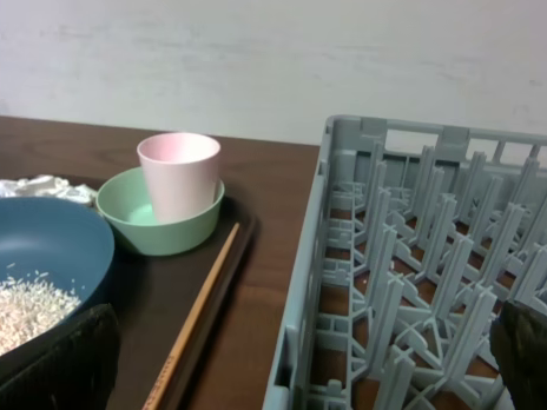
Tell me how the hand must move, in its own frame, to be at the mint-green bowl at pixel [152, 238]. Shift 13.0 cm left, 10.1 cm down and 21.6 cm forward.
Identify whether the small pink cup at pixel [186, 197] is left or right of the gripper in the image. Left, that's it.
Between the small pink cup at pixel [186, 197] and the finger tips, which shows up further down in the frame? In the frame, the finger tips appear further down.
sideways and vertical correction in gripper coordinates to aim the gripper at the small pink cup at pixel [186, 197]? Aligning the claw with the small pink cup at pixel [186, 197] in the end effector's frame takes 10.5 cm left and 7.5 cm down.
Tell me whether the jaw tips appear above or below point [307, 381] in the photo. In the photo, the jaw tips are above point [307, 381].
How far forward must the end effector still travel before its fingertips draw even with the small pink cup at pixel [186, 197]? 24.6 cm ahead.
